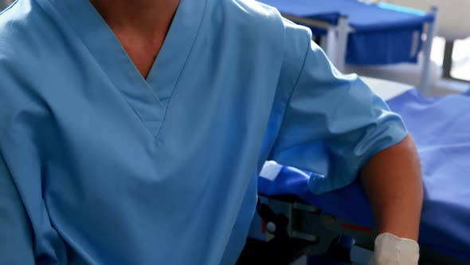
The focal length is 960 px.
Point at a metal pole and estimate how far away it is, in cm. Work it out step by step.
Location: (428, 52)
Endpoints: (423, 93), (434, 6)
Size in pixels = sqrt((434 - 423)^2 + (93 - 6)^2) = 88 px
True size: about 34.0 cm
Depth = focal length * true size / size in pixels = 960 * 34.0 / 88 = 370.9 cm
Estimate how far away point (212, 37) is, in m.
1.724
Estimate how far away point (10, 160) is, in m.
1.572
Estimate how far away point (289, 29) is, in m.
1.751
